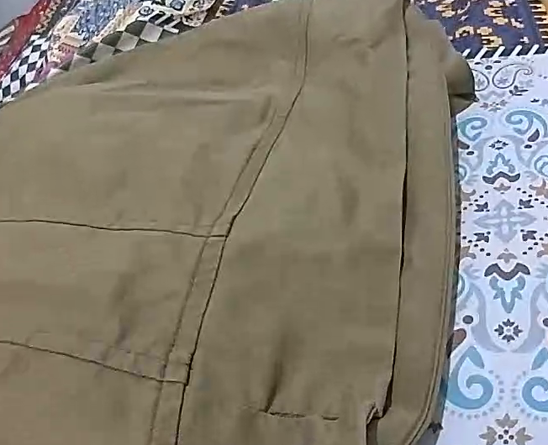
Of the two, the spot at (348, 62) and the spot at (226, 166), the one nearest the camera is the spot at (226, 166).
The spot at (37, 8) sits 71 cm from the camera.
In this image, the depth of the spot at (488, 164) is roughly 22 cm.
The z-distance from the camera to the spot at (531, 411) is 13 cm.
The spot at (361, 68) lies at roughly 26 cm from the camera.
In camera coordinates, the spot at (193, 224) has a depth of 20 cm.
The distance separating the spot at (226, 166) and the spot at (531, 411) is roughly 15 cm.
